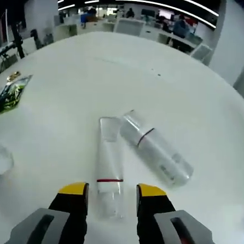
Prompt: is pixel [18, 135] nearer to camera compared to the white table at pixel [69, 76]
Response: yep

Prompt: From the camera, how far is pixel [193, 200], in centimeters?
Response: 11.9

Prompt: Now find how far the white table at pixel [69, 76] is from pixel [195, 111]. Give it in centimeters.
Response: 31.8

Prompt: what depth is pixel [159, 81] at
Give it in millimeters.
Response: 282

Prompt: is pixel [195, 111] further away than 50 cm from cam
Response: nope

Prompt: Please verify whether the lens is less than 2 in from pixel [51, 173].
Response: nope

